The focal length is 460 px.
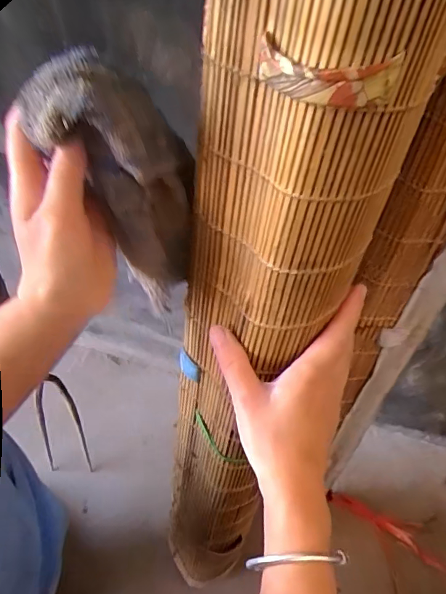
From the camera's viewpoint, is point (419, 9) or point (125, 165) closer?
point (419, 9)

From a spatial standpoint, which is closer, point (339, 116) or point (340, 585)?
point (339, 116)

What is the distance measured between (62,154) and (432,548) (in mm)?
817

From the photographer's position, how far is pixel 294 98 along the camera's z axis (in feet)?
0.709

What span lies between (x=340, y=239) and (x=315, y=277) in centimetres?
2.9

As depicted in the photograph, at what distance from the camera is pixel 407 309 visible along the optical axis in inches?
17.10

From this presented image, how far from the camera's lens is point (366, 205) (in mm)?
264

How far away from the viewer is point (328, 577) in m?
0.276

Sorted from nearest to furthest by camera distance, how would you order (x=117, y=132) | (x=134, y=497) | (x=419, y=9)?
(x=419, y=9) → (x=117, y=132) → (x=134, y=497)

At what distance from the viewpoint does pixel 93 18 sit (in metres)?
0.389

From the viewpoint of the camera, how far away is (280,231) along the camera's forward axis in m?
0.268

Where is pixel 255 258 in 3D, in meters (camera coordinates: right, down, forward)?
(0.021, -0.025, 0.291)

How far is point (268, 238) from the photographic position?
279 mm

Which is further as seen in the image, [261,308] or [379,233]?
[379,233]

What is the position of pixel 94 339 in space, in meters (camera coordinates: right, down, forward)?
(-0.232, 0.076, 0.837)

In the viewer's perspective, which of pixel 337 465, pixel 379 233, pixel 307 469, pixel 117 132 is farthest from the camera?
pixel 337 465

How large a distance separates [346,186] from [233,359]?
150mm

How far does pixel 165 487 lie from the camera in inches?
32.73

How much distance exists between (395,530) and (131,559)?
0.435 metres

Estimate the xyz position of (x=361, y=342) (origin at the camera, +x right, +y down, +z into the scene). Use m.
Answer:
(0.142, 0.047, 0.474)

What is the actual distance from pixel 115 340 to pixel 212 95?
24.93 inches

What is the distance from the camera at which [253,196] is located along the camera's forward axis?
0.903ft

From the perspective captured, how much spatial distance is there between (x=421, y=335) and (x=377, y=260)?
0.338ft
